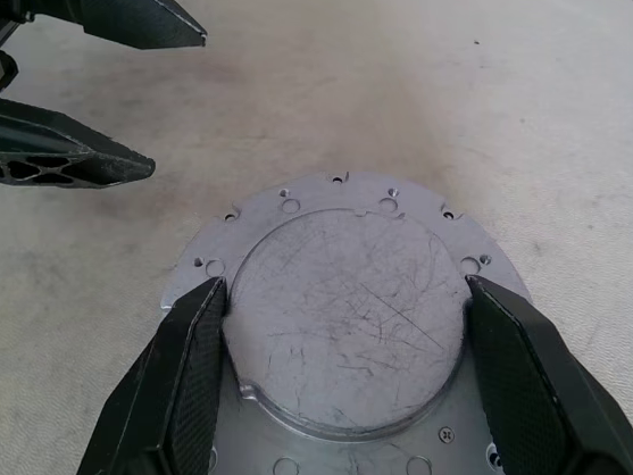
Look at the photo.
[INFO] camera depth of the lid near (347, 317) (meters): 0.10
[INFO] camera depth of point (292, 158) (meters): 0.19
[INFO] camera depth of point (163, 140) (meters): 0.20
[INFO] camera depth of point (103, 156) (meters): 0.12
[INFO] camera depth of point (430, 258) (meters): 0.11
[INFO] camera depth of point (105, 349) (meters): 0.14
